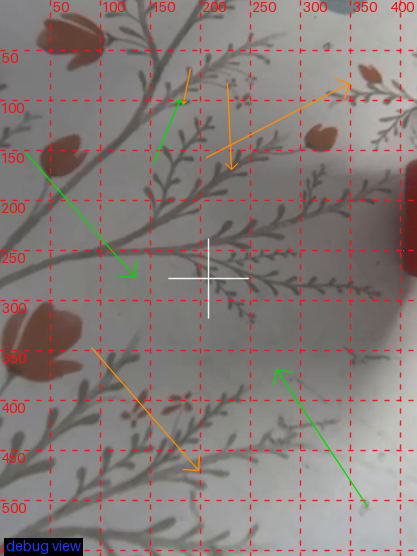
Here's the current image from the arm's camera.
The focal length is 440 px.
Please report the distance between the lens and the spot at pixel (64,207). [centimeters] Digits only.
10.0
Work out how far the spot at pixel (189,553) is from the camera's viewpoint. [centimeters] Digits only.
9.3
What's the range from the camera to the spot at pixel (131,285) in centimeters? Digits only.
10.0
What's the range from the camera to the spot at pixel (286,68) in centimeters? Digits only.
11.5
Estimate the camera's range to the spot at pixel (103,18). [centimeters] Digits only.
11.0
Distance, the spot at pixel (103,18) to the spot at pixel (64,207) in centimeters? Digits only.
5.3
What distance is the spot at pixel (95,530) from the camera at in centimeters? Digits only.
9.1
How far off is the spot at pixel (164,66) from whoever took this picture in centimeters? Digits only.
11.0
